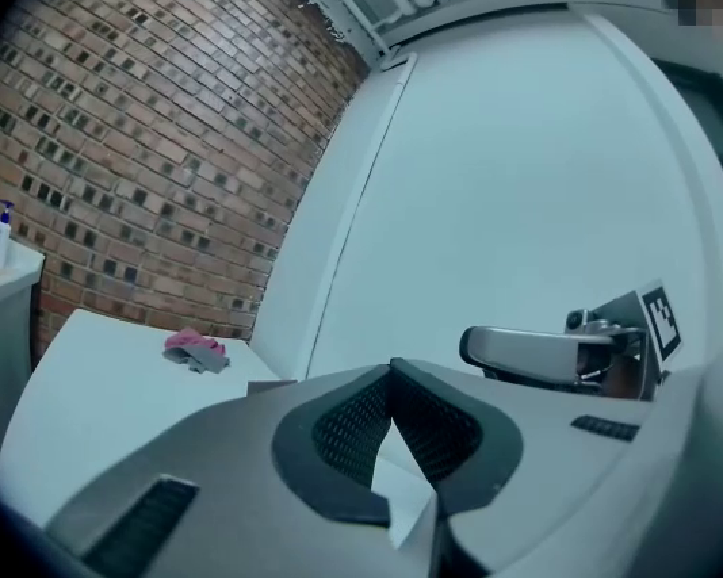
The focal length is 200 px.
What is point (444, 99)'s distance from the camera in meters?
0.516

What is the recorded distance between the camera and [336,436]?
0.071 m

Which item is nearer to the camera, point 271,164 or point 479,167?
point 479,167

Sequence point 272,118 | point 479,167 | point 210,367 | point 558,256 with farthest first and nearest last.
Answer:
point 272,118 > point 210,367 > point 479,167 > point 558,256

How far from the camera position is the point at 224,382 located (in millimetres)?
464

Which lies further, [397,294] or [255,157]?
[255,157]

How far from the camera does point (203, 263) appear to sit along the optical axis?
2.176 ft

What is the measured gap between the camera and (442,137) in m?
0.491

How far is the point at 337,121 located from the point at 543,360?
4.156 feet

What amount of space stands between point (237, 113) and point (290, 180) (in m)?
0.359

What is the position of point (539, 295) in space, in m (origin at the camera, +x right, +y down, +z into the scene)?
(0.321, 0.020, 0.291)

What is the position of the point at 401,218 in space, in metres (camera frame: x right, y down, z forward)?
(0.105, -0.188, 0.516)

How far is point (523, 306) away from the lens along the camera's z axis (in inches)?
12.09

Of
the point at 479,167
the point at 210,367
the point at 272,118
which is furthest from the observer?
the point at 272,118

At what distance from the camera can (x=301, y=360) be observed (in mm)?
571

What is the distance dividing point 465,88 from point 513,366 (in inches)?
35.18

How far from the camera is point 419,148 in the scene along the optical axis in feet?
1.754

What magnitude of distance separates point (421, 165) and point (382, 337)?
49.1 centimetres

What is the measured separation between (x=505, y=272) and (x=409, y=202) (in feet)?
1.019

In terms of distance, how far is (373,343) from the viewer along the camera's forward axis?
0.486 meters

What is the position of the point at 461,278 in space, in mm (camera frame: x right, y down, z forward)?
(205, -20, 391)

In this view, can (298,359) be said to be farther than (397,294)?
Yes

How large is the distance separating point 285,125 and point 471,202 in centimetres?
85.8
